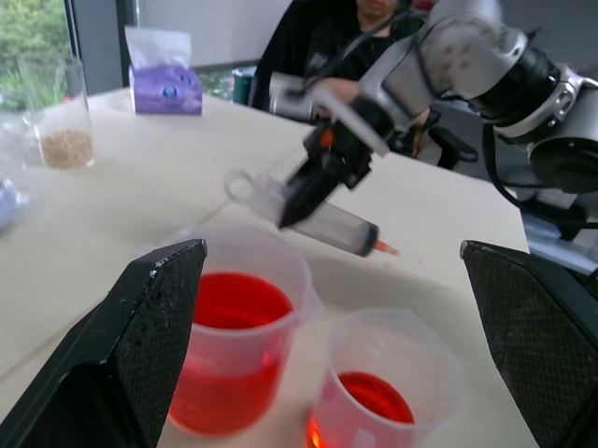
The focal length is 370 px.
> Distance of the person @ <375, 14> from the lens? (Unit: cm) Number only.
99.2
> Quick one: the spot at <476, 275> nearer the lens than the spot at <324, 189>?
Yes.
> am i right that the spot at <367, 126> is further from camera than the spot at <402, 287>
No.
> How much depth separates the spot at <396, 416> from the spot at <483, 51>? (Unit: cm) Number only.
3.9
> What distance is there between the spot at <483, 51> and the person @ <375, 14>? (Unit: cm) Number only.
86.3
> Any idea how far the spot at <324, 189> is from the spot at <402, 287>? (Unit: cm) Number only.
14.0
